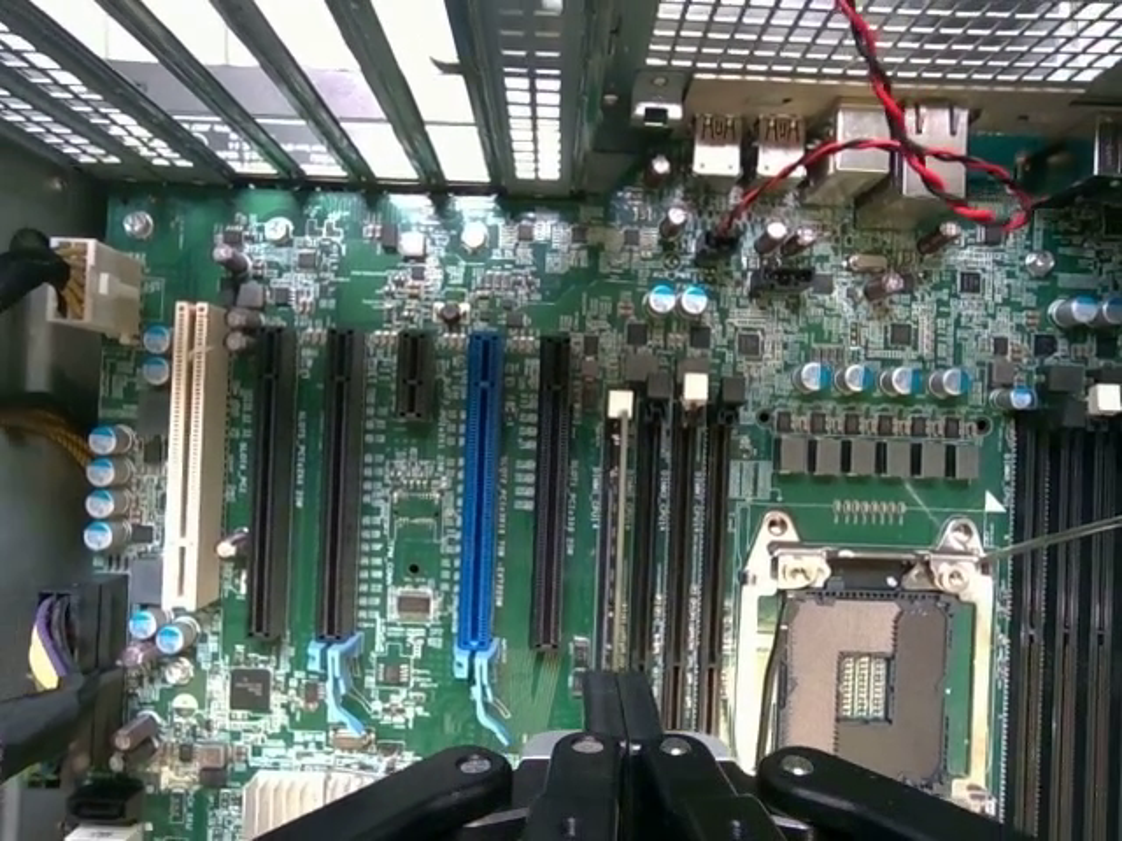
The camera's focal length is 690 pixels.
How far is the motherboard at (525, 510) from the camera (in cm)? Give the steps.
Real size ≈ 27.0 cm
Endpoints: (95, 516), (1012, 505)
Size in pixels = √((1012 − 95)² + (516 − 505)²) = 917 px
Depth = focal length × real size / size in pixels = 690 × 27.0 / 917 = 20.3 cm
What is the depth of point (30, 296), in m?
0.18
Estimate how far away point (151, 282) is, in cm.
20.5
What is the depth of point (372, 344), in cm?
20.6
